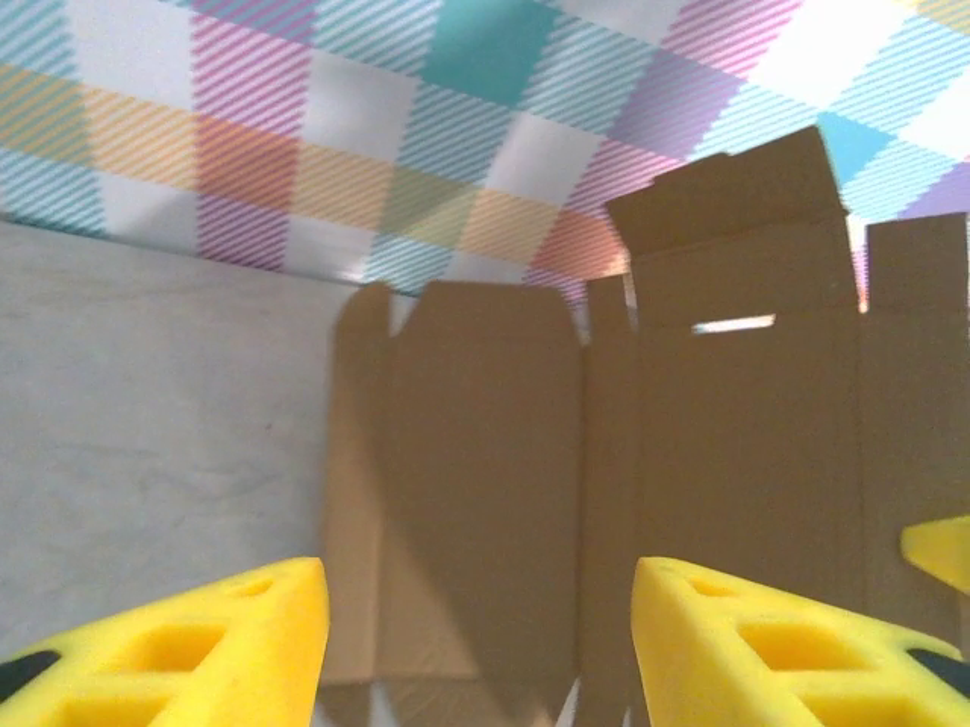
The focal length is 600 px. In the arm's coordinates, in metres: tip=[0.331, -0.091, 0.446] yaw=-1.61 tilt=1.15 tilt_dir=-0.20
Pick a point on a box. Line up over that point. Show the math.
Box: at (500, 500)
Going straight down, the gripper lands: below the picture
Gap right in the picture ~ 0.089 m
Gap up in the picture ~ 0.121 m
Picture right, in the arm's axes = (cos(yaw), sin(yaw)) = (cos(-1.61), sin(-1.61)) = (-0.039, -0.999)
Picture up, in the arm's axes = (-sin(yaw), cos(yaw)) = (0.999, -0.039)
Move = gap right * picture right + gap up * picture up = 0.089 * (-0.039, -0.999) + 0.121 * (0.999, -0.039) = (0.117, -0.094) m
Goal = tip + move = (0.331, -0.091) + (0.117, -0.094) = (0.448, -0.185) m
Length of the move = sqrt(0.117**2 + (-0.094)**2) = 0.150 m
Lined up already (within 0.02 m)? 0.150 >= 0.02, so no
